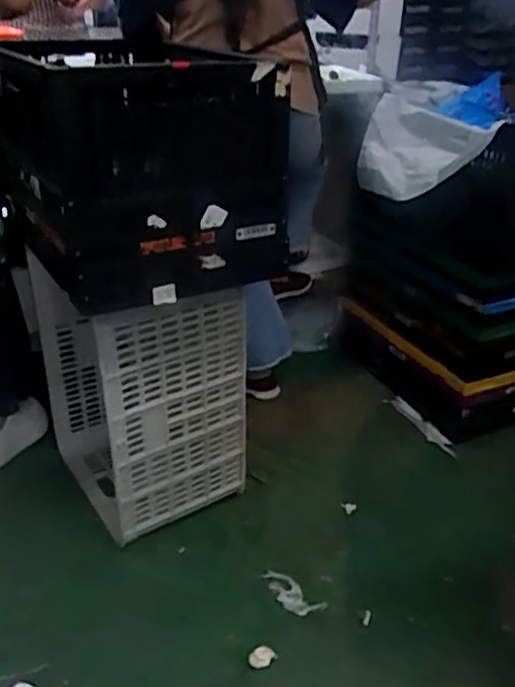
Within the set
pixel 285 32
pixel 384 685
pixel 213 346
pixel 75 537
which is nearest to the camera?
pixel 384 685

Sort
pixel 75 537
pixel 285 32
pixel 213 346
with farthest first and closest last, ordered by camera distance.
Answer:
pixel 285 32 → pixel 75 537 → pixel 213 346

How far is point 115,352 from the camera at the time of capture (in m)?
1.30

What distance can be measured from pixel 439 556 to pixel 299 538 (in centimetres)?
34.0

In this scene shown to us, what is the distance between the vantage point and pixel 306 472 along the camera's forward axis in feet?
5.82

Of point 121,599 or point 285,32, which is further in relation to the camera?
point 285,32

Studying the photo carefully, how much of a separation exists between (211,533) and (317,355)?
1046mm

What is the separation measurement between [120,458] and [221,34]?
108.0 centimetres

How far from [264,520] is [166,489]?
0.28m

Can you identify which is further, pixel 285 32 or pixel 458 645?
pixel 285 32

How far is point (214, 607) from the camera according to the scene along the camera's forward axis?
1408mm

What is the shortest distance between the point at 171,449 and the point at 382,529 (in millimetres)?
565

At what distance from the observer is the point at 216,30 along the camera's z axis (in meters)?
1.67

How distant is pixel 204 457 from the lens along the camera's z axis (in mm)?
1588

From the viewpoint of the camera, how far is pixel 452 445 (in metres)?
2.03

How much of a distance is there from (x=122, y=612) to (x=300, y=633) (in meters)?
0.41

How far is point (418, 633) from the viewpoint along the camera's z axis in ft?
4.33

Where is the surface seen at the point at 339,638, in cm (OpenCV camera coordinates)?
(16.9, 60.4, 132.1)

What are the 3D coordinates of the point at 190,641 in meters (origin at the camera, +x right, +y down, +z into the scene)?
(-0.140, 0.620, 1.352)

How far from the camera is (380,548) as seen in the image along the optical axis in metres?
1.56

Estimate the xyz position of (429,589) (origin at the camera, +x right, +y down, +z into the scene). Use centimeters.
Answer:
(38.0, 54.3, 141.6)

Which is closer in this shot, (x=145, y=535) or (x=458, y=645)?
(x=458, y=645)

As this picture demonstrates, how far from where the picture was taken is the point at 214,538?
63.41 inches
